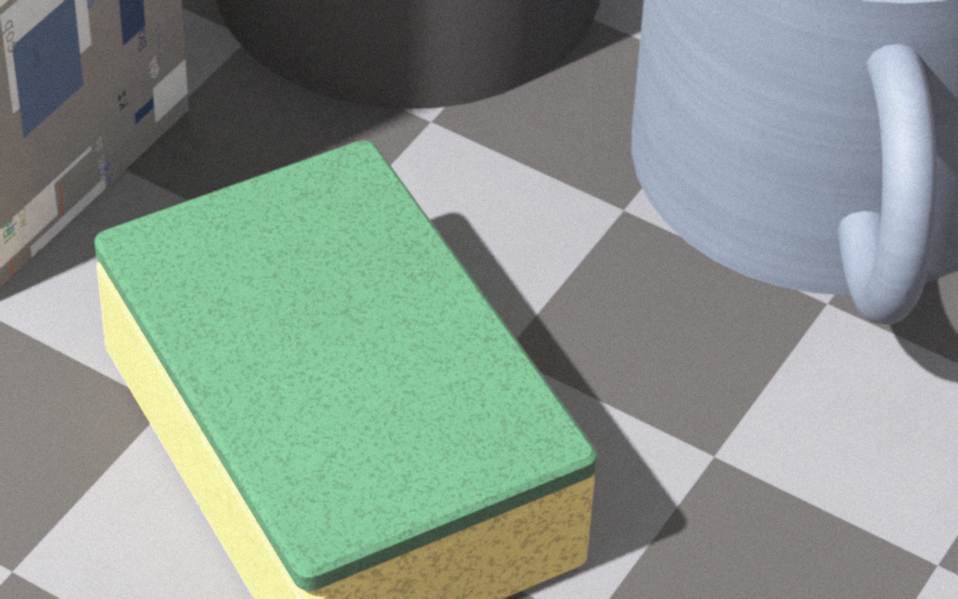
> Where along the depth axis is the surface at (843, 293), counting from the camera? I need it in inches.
Estimated at 22.5 in.
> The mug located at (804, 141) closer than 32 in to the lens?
yep
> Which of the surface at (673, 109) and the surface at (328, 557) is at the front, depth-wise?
Going with the surface at (328, 557).
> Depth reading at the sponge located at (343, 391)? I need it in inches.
Approximately 20.0 in.
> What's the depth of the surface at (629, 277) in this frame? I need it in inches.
About 22.5 in from the camera.
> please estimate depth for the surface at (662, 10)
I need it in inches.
21.7 in, roughly.
